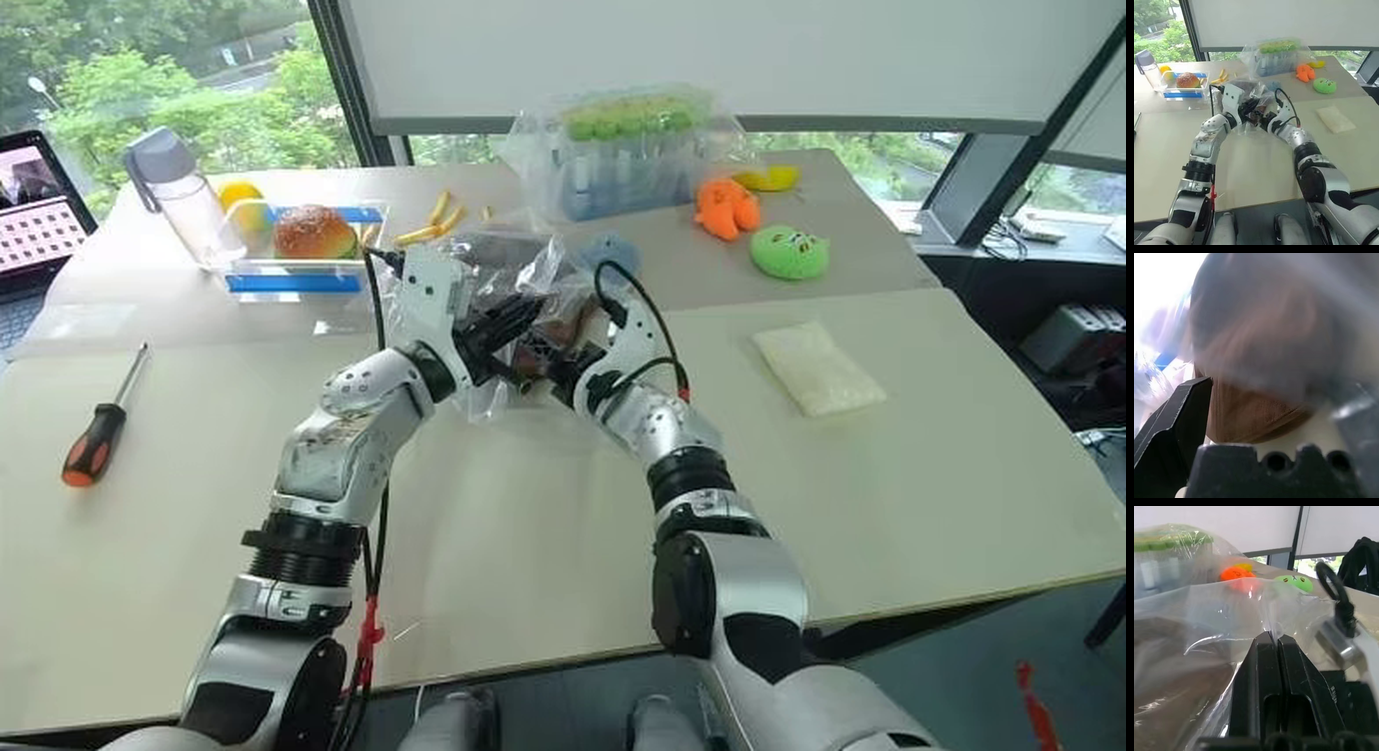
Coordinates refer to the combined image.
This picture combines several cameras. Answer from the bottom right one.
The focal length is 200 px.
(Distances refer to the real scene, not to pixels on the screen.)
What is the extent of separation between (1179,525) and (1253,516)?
1.635ft

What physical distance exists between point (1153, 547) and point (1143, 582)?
0.059 metres

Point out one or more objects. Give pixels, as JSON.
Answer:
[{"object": "clear plastic bag", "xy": [1220, 603]}]

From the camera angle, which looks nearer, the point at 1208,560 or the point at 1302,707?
the point at 1302,707

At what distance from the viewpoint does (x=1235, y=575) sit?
406mm

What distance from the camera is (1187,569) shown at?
0.339 metres

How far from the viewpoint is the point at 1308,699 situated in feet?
0.194

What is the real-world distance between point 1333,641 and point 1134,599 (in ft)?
0.872

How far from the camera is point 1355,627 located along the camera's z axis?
0.130 meters

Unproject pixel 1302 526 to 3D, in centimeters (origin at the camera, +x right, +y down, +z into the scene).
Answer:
(22.9, -51.5, 101.1)

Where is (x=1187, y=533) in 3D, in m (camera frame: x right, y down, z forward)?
(-0.122, -0.169, 0.356)

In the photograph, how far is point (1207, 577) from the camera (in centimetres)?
38.2

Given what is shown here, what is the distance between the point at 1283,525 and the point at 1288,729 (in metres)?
1.004

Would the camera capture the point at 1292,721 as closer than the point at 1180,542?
Yes

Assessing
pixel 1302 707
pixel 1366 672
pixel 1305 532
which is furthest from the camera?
pixel 1305 532

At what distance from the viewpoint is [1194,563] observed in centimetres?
35.0

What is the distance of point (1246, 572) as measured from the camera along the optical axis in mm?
427

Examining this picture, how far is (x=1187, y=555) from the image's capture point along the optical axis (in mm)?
339
